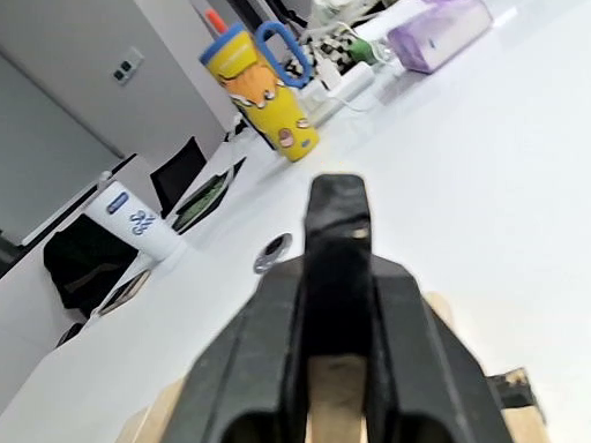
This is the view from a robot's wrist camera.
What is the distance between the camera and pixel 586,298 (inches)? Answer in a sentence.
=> Looking through the camera, pixel 586,298 is about 5.3 in away.
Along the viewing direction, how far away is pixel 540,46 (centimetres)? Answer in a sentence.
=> The range from the camera to pixel 540,46 is 31.8 cm.
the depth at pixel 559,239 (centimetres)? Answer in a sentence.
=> Pixel 559,239 has a depth from the camera of 16.4 cm.
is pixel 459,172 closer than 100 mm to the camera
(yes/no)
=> No
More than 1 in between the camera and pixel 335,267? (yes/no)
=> Yes
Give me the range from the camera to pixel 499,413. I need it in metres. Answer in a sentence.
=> The camera is separated from pixel 499,413 by 0.049 m.
